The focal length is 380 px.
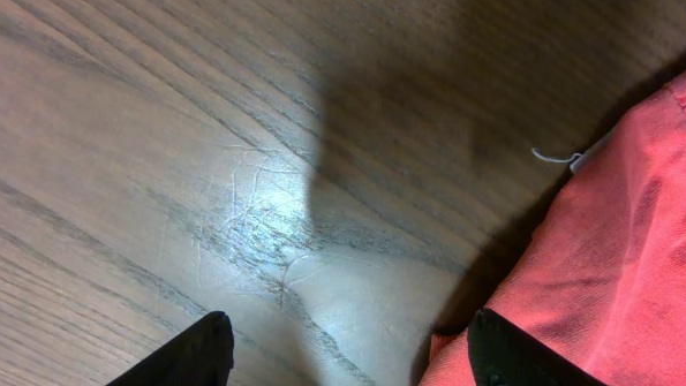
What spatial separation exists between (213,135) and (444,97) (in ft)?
0.28

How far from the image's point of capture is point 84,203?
14.9cm

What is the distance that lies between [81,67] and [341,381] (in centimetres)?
16.1

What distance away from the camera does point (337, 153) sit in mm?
137

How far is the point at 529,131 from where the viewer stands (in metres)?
0.13

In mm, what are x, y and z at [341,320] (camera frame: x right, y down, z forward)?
(0, 53, 155)

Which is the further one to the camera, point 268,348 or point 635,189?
point 268,348

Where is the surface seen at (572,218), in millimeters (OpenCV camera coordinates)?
(82, 9, 130)

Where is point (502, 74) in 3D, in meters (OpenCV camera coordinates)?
(0.054, -0.040, 0.126)

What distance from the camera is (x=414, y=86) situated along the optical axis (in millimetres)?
129

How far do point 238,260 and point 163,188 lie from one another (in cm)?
4.0

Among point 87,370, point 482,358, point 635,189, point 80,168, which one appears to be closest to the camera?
point 482,358

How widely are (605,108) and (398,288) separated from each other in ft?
0.32

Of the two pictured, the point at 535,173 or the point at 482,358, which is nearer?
the point at 482,358

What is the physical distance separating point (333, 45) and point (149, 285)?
0.400 ft

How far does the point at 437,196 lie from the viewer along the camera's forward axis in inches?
5.44

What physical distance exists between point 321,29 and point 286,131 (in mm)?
37

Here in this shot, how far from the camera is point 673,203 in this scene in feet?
0.42

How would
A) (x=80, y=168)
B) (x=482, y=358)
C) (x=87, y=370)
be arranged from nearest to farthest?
(x=482, y=358), (x=80, y=168), (x=87, y=370)

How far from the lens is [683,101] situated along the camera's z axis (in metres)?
0.12

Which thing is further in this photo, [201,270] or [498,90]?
[201,270]

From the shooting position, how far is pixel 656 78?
0.400ft

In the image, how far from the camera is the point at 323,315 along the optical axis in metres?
0.15
